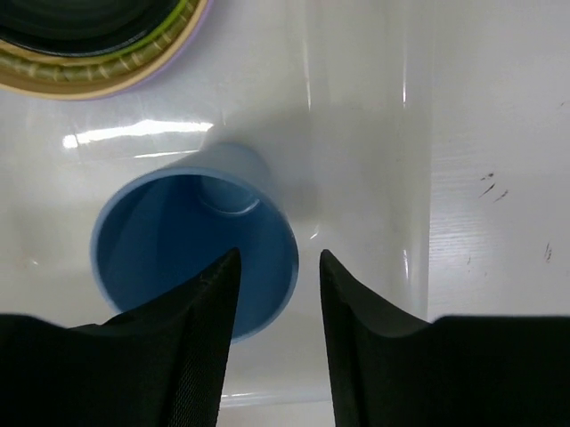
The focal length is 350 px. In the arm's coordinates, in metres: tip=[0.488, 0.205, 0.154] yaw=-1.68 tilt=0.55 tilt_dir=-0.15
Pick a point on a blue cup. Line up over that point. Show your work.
Blue cup: pixel (207, 205)
Going straight down, the gripper lands at: (279, 243)
Gap right in the picture ≈ -0.059 m
Gap up in the picture ≈ -0.015 m (measured parallel to the ground, though from here the point appears above the landing spot)
Picture right, in the arm's axes = (cos(yaw), sin(yaw)) = (cos(-1.68), sin(-1.68)) = (-0.109, -0.994)
Picture up, in the arm's axes = (-sin(yaw), cos(yaw)) = (0.994, -0.109)
Move = gap right * picture right + gap up * picture up = -0.059 * (-0.109, -0.994) + (-0.015) * (0.994, -0.109) = (-0.008, 0.060) m
Goal = tip + move = (0.488, 0.205) + (-0.008, 0.060) = (0.480, 0.265) m
Distance to move = sqrt((-0.008)^2 + 0.060^2) = 0.061 m
Lined up before the move (within 0.02 m)? 0.061 >= 0.02, so no
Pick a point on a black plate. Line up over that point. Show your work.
Black plate: pixel (108, 33)
Going straight down, the gripper lands at: (279, 243)
Gap right in the picture ≈ -0.097 m
Gap up in the picture ≈ 0.099 m
Picture right, in the arm's axes = (cos(yaw), sin(yaw)) = (cos(-1.68), sin(-1.68)) = (-0.109, -0.994)
Picture up, in the arm's axes = (-sin(yaw), cos(yaw)) = (0.994, -0.109)
Move = gap right * picture right + gap up * picture up = -0.097 * (-0.109, -0.994) + 0.099 * (0.994, -0.109) = (0.109, 0.086) m
Goal = tip + move = (0.488, 0.205) + (0.109, 0.086) = (0.597, 0.291) m
Distance to move = sqrt(0.109^2 + 0.086^2) = 0.139 m
Lined up before the move (within 0.02 m)? 0.139 >= 0.02, so no
